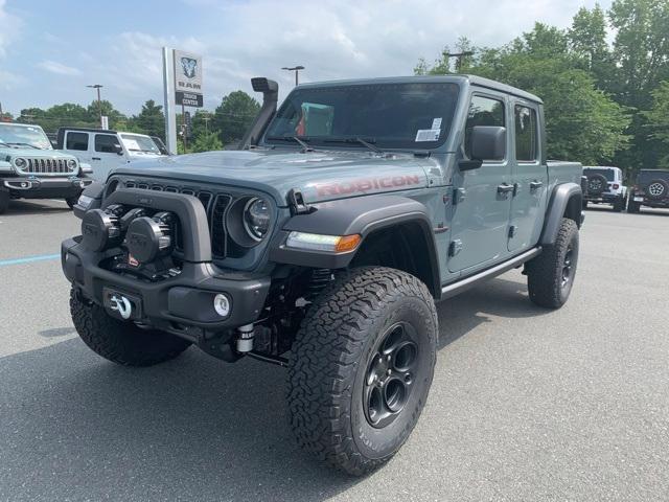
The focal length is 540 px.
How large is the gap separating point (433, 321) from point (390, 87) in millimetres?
1741

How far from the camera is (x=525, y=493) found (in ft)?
7.86

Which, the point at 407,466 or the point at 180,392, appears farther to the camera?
the point at 180,392

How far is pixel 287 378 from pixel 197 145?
4433 centimetres

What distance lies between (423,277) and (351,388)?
0.96 meters

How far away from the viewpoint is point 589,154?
28.9 m

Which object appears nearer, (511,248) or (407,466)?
(407,466)

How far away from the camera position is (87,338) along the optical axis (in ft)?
10.8

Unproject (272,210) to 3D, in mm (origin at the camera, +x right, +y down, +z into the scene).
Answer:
(-266, -172, 2330)

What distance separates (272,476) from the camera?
2.47 meters

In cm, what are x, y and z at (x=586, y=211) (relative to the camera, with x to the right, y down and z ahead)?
(870, -135, 1877)

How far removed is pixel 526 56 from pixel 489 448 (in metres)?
32.6

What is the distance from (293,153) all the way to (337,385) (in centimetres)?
183

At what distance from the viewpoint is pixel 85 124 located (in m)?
76.3

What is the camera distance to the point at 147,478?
242 cm

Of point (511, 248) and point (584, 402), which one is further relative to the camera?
point (511, 248)

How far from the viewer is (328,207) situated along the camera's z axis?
95.3 inches

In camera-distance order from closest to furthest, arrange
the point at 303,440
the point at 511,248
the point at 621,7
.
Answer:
the point at 303,440 → the point at 511,248 → the point at 621,7

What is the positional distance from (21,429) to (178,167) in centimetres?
157

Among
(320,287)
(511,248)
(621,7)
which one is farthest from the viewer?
(621,7)

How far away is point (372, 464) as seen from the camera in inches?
96.5

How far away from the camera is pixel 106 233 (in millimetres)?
2525

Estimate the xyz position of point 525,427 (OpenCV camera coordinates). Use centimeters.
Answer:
(104, 96, 298)
